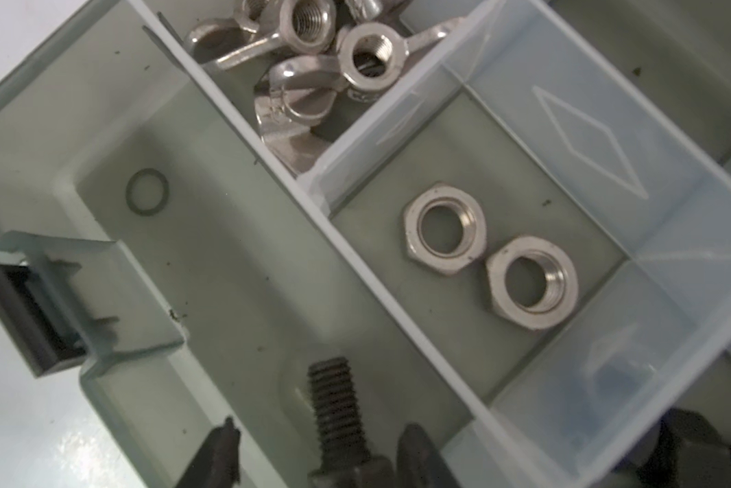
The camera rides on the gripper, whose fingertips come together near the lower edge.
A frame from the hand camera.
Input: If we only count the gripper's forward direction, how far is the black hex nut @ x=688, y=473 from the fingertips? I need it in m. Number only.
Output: 0.008
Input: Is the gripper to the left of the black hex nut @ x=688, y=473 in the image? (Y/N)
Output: Y
